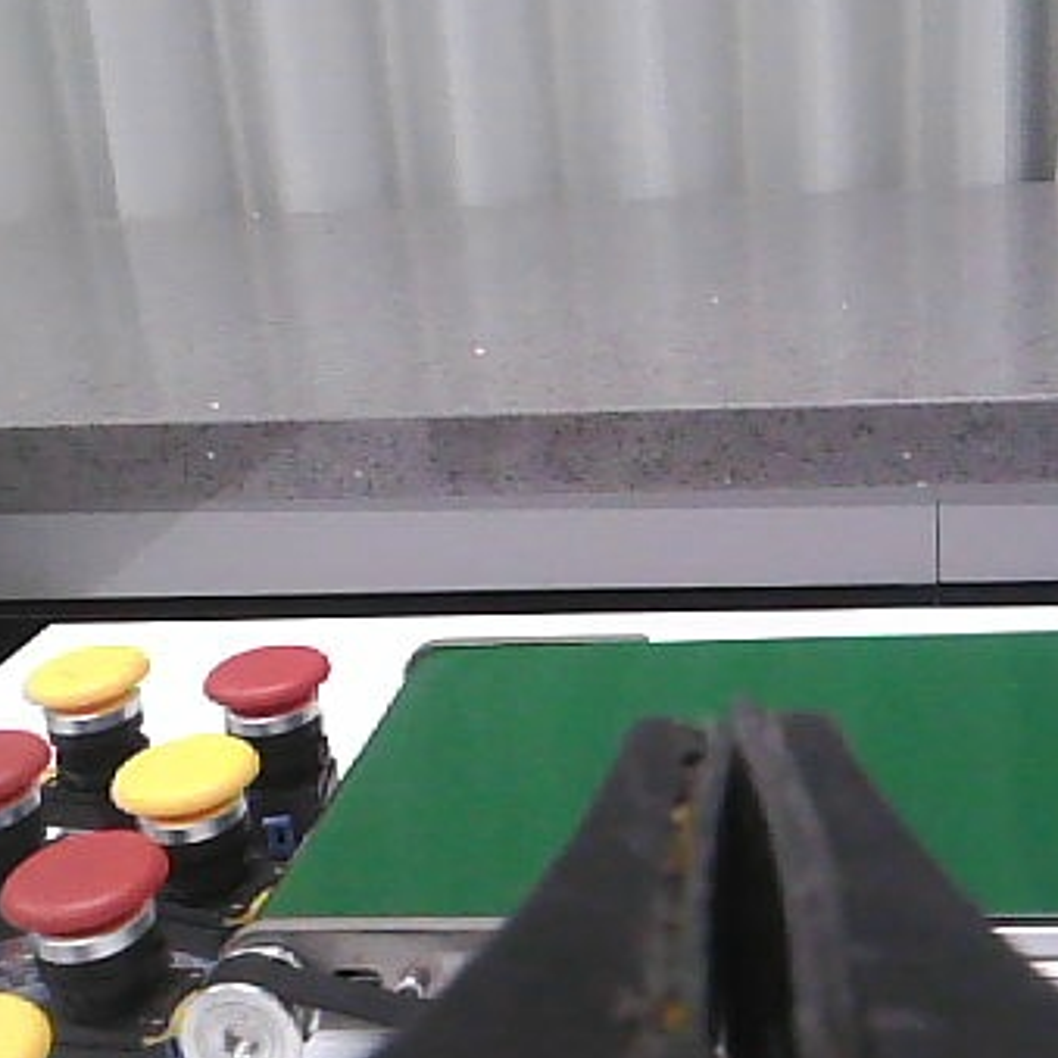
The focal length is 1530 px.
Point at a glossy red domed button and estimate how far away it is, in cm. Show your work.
Pixel: (82, 884)
Opposite edges: (4, 884), (160, 884)
Apparent size = 160 - 4 = 156 px
Physical size ≈ 3.7 cm
Distance = focal length × physical size / apparent size = 1530 × 3.7 / 156 = 36.3 cm
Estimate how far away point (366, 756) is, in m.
0.44
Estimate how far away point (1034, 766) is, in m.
0.41
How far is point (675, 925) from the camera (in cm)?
8.4
